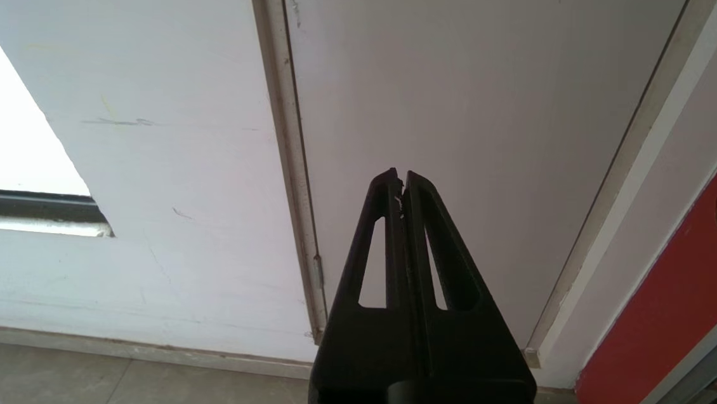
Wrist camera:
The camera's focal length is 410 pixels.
Relative to the spot at pixel column 418, row 31, the spot at pixel column 278, row 303 is further back by 41.2 cm.
Measured in 3D, the distance from the spot at pixel column 33, row 183 to the spot at pixel column 353, row 89 is 78.7 cm.
From where the picture was taken, the spot at pixel column 33, row 183 is about 92.3 cm away.
The spot at pixel column 560, row 289 appears at a camera distance of 85.2 cm.
The camera is separated from the spot at pixel column 247, row 152 by 68.7 cm.
The distance between the camera and the spot at pixel column 353, row 89 comes out to 62.4 cm.
The estimated distance from the spot at pixel column 418, row 31 to the spot at pixel column 278, row 303 is 67.9 cm.
In camera coordinates, the spot at pixel column 342, row 10 has a depth of 55.2 cm.
